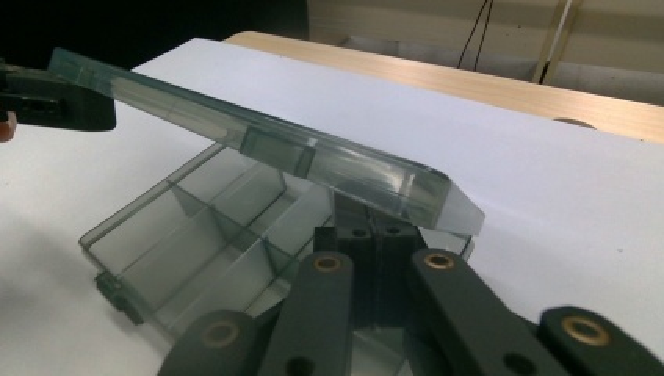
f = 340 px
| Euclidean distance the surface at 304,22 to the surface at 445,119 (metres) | 1.15 |
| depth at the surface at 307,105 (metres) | 0.37 |
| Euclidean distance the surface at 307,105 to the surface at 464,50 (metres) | 1.25 |
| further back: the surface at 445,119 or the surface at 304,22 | surface at 304,22 |
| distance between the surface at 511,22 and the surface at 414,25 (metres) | 0.37 |
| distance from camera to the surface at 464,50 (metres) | 1.38 |
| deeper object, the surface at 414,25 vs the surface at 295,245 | surface at 414,25 |
